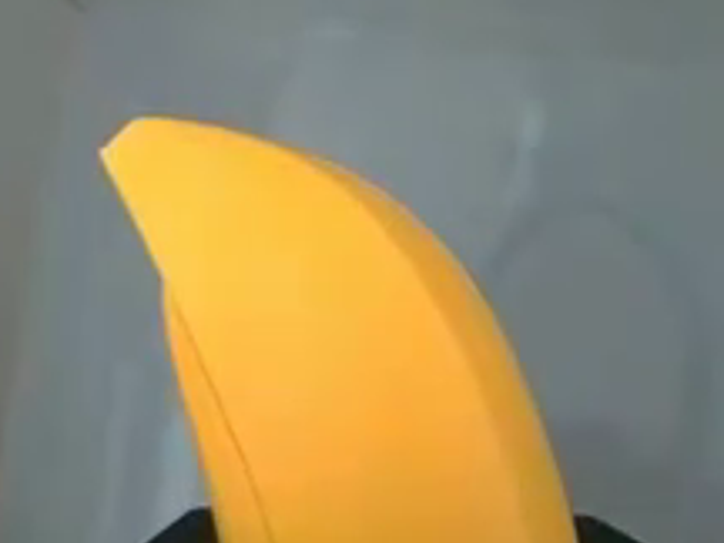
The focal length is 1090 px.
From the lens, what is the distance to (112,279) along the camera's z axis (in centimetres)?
17.0

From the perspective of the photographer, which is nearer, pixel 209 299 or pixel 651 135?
pixel 209 299

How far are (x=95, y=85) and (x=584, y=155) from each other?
0.077 metres

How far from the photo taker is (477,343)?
0.087 m

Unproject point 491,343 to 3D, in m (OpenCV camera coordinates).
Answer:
(0.010, 0.006, 0.090)

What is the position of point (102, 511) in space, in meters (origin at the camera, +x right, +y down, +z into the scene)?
(-0.040, 0.037, 0.164)

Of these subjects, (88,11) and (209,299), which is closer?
(209,299)

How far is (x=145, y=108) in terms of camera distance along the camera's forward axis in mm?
175

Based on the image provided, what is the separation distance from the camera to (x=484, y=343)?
0.290 feet

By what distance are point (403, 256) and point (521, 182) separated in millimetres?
81

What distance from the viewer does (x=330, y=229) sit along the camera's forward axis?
0.297 ft

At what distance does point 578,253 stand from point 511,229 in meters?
0.010

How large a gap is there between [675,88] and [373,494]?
0.107m

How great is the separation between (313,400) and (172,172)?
1.01 inches

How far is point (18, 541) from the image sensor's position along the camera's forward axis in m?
0.165

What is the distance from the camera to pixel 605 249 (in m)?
0.163

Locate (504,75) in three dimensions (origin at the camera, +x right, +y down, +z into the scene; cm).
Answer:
(2.1, -2.9, 17.0)

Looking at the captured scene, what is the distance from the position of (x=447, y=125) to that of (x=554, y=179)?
0.060 ft

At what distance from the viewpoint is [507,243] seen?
16.5 centimetres

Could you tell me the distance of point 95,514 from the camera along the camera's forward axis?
0.539 ft
